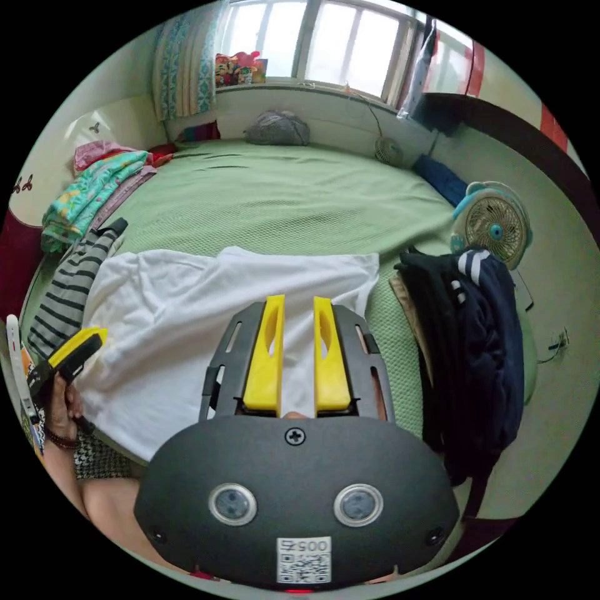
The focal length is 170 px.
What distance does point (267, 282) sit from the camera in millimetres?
237

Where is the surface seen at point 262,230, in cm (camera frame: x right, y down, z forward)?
(-7.3, -13.9, 31.2)

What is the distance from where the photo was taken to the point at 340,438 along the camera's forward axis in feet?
0.142

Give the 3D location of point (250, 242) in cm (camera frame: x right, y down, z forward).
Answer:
(-9.2, -11.0, 29.5)

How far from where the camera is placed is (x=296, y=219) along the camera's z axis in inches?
13.35

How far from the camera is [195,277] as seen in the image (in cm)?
24.0

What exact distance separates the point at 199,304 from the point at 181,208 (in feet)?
1.010

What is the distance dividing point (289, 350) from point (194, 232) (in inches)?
11.38

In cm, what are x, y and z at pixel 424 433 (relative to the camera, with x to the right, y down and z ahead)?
(16.6, 17.5, 15.8)

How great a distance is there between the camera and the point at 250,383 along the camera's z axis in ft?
0.213

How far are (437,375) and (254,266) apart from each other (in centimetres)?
29.5

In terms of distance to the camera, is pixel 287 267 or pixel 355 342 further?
pixel 287 267

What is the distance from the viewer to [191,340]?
0.197m

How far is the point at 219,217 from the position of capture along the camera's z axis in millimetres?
321

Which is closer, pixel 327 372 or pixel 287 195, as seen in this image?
pixel 327 372

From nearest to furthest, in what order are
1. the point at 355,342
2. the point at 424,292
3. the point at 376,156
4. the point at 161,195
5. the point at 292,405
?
the point at 355,342 < the point at 292,405 < the point at 424,292 < the point at 161,195 < the point at 376,156

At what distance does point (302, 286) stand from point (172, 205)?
1.365 feet

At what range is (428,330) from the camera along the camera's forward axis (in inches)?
7.72

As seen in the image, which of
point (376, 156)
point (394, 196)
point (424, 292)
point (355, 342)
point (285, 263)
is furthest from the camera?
point (376, 156)

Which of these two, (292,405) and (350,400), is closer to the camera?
(350,400)

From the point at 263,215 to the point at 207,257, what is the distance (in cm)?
14.9

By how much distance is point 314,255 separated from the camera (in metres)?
0.294
